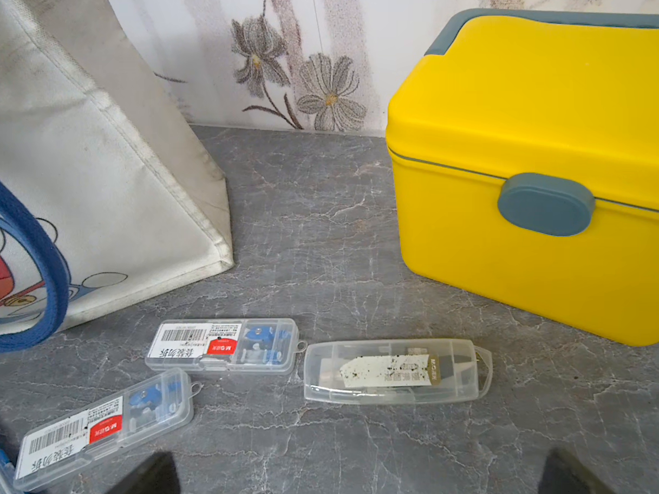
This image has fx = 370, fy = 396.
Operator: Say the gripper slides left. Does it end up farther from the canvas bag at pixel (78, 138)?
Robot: no
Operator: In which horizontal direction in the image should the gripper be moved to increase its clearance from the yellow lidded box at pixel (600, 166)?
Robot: left
